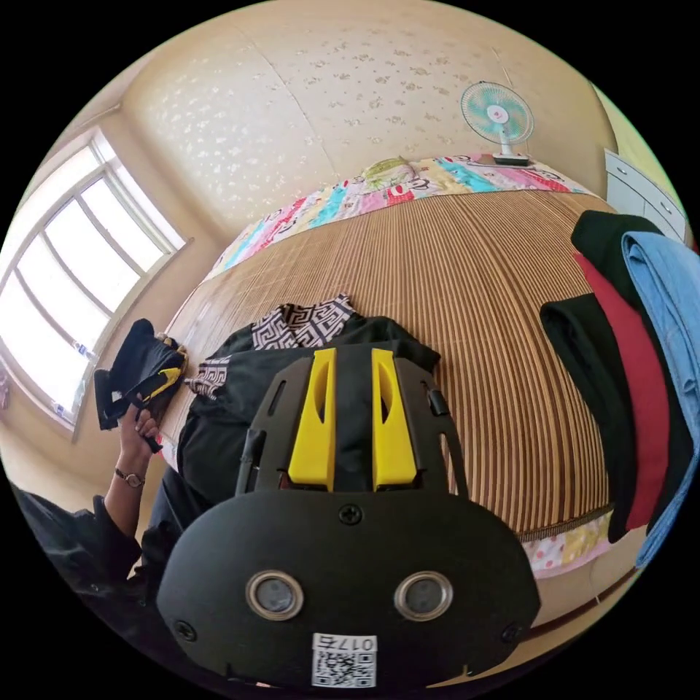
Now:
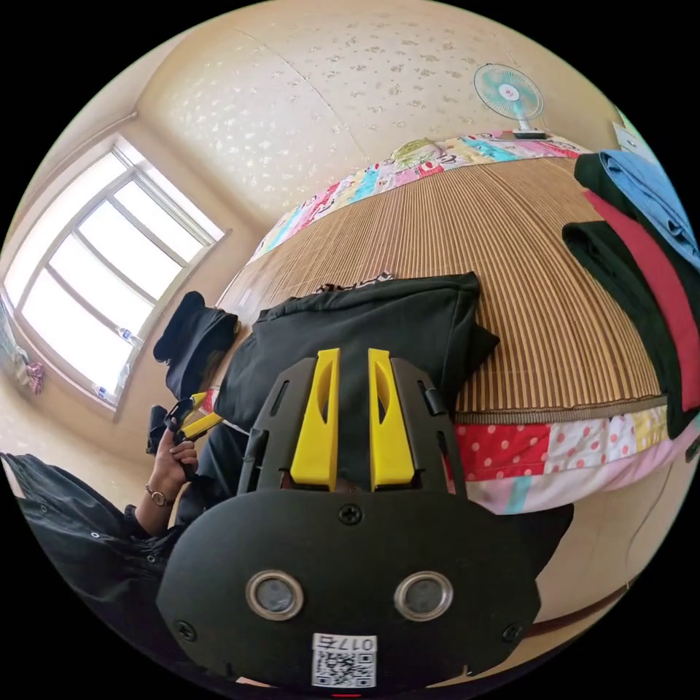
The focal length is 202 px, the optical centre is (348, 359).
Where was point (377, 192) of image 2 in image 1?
[340, 218]
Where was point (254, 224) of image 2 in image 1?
[217, 234]
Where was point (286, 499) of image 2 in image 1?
on the gripper
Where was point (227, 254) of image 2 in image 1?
[186, 264]
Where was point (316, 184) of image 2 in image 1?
[283, 197]
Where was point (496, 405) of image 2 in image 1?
hidden
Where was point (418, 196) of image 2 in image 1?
[383, 228]
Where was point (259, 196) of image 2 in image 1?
[224, 205]
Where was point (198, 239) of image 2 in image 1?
[159, 247]
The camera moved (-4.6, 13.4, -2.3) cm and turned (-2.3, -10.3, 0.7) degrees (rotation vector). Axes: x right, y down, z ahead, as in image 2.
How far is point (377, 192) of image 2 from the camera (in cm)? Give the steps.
In image 1: (340, 218)
Lens distortion: too large to triangulate
Depth ≈ 78.9 cm
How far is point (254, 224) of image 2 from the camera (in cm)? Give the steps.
In image 1: (217, 234)
Lens distortion: too large to triangulate
Depth ≈ 202.1 cm
